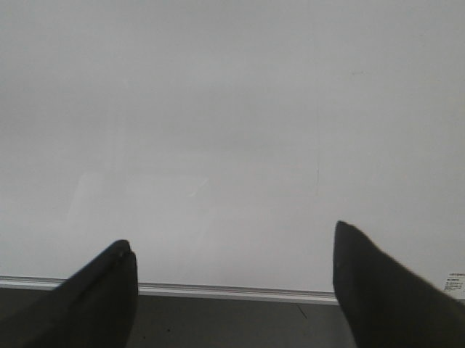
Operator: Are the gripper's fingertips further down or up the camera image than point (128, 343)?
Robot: Up.
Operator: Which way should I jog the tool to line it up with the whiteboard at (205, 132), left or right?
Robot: Left.
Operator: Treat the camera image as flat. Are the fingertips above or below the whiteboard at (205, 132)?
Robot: Below.
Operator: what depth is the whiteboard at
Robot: 12.8 inches.
